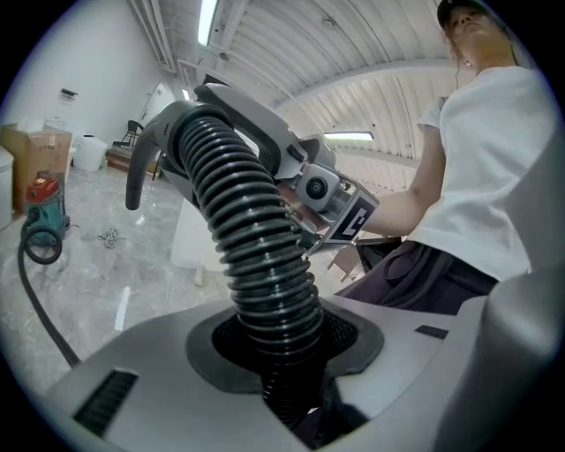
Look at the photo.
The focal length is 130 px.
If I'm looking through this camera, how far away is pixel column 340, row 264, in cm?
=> That's 256.8 centimeters.
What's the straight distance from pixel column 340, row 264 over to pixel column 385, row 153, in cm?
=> roughly 271.2 centimeters
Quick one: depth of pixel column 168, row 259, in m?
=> Maybe 0.911 meters.
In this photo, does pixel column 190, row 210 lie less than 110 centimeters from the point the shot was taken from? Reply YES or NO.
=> YES.
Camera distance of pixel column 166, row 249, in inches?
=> Its depth is about 38.5 inches.
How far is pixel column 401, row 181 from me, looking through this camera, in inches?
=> Maybe 109.5 inches.
